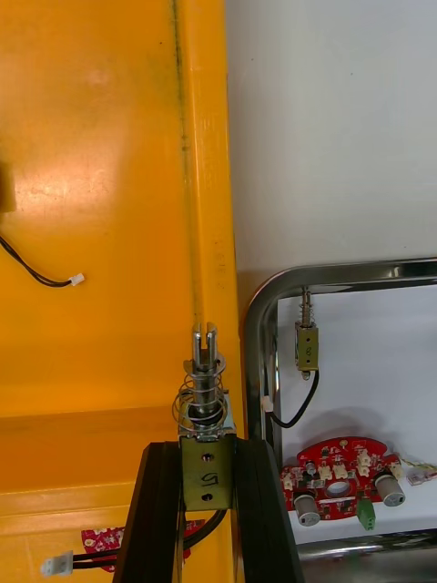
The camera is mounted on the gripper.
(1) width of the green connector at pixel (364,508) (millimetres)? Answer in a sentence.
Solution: From the image, the width of the green connector at pixel (364,508) is estimated at 13 mm.
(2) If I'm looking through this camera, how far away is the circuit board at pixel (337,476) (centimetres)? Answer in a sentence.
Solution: The range from the camera to the circuit board at pixel (337,476) is 26.2 cm.
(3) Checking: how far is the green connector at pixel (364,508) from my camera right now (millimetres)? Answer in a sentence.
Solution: The camera is separated from the green connector at pixel (364,508) by 274 mm.
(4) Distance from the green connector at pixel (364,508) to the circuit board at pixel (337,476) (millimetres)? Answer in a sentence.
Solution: The distance separating the circuit board at pixel (337,476) and the green connector at pixel (364,508) is roughly 43 mm.
